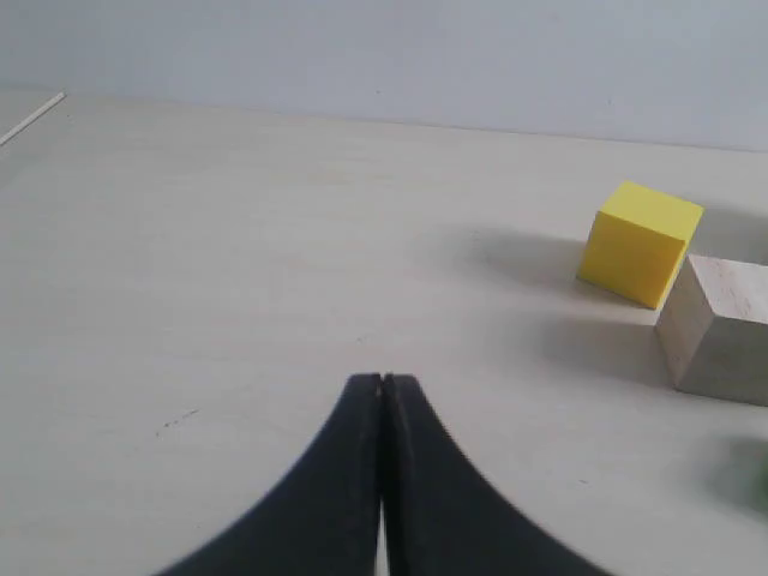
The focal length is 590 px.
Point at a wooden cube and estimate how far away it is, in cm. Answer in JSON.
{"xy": [720, 330], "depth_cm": 33.2}
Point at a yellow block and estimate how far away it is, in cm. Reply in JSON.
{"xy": [640, 245], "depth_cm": 40.9}
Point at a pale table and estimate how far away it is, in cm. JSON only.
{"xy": [239, 300], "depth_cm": 40.1}
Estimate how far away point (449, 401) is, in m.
0.343
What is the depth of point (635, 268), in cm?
41.8
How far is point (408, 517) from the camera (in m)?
0.070
